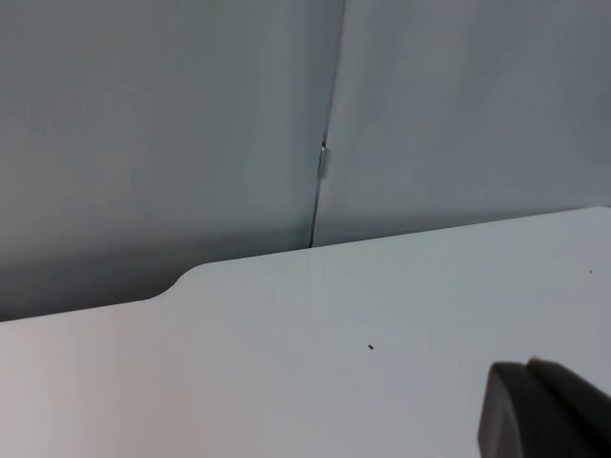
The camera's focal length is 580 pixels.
The point at (368, 217) lies at a distance from the grey partition wall at pixel (171, 134) of about 9.9 in.
distance from the point at (598, 317) to the point at (410, 430) is roughly 9.2 in
The point at (598, 317) is at a depth of 23.6 in.
The grey partition wall at pixel (171, 134) lies at roughly 19.4 in from the camera.
